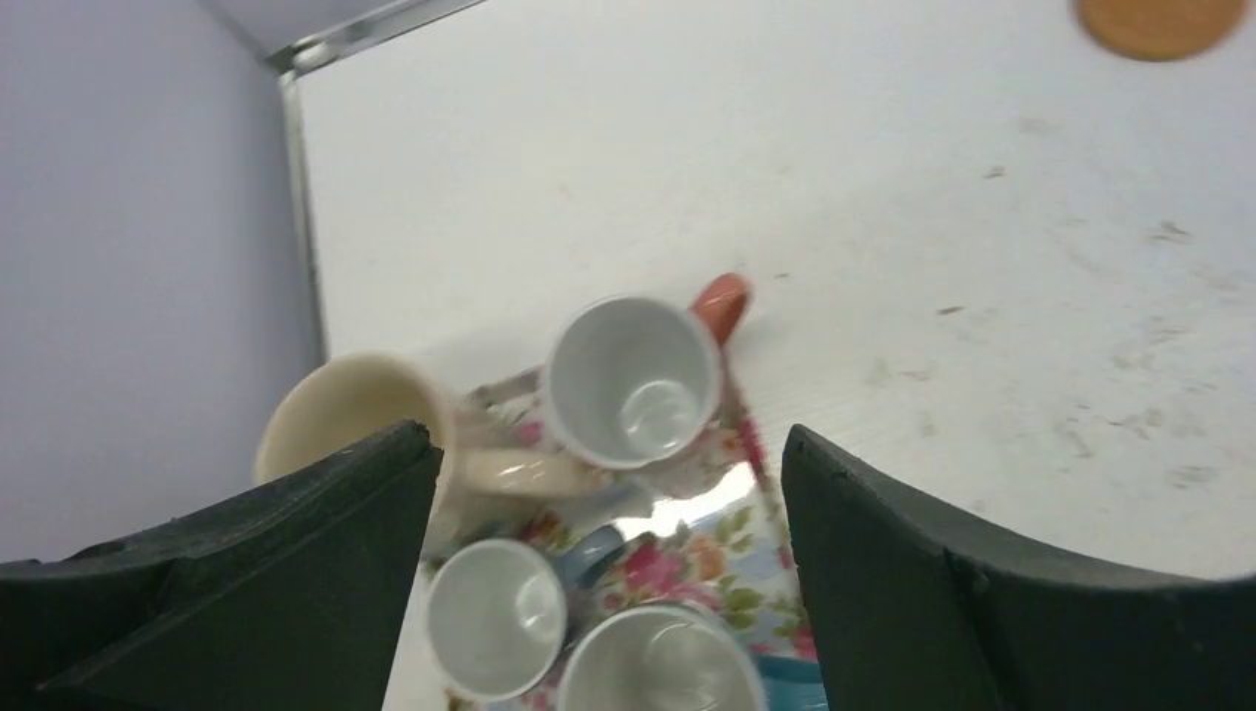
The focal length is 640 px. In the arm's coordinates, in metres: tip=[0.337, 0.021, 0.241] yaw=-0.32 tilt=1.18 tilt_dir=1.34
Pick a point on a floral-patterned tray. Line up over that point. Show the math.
Floral-patterned tray: at (708, 556)
Going straight down, the gripper lands at: (699, 504)
Gap right in the picture ≈ 0.005 m
Gap up in the picture ≈ -0.029 m
Picture right, in the arm's axes = (cos(yaw), sin(yaw)) = (cos(-0.32), sin(-0.32)) = (0.949, -0.315)
Picture up, in the arm's axes = (-sin(yaw), cos(yaw)) = (0.315, 0.949)
Move = gap right × picture right + gap up × picture up = 0.005 × (0.949, -0.315) + (-0.029) × (0.315, 0.949) = (-0.004, -0.029) m
Target = tip + move = (0.337, 0.021) + (-0.004, -0.029) = (0.333, -0.008) m
Distance to move = √((-0.004)² + (-0.029)²) = 0.029 m
Lined up before moving (within 0.02 m)? 0.029 ≥ 0.02, so no
